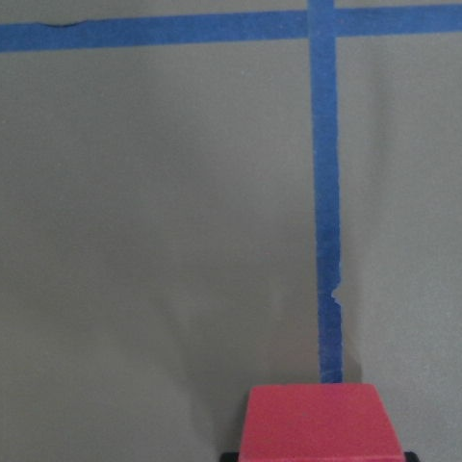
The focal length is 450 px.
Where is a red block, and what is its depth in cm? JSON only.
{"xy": [320, 424], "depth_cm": 14.8}
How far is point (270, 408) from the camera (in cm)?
15.9
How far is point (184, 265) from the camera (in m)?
0.18
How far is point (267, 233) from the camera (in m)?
0.18
